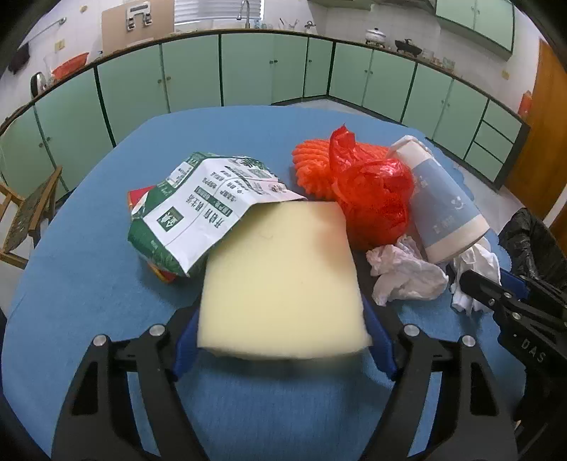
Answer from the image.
Find the distance between the red plastic bag at 372,191 and the camera. A rough figure will do. Don't use digits.
one hundred one millimetres
50 millimetres wide hole, the yellow foam sponge at 280,273 pass or not
(yes/no)
no
What's the camera depth reading for the yellow foam sponge at 280,273? A rough figure will do. Don't use digits.
ninety-four millimetres
How far is the green-and-white snack bag at 202,209 from where the picture was taken? A rough figure will do. Don't use digits.
one hundred ten millimetres
Compute the depth of the crumpled tissue at 404,277 in camera coordinates. A rough figure will do. Don't use digits.
one hundred four millimetres
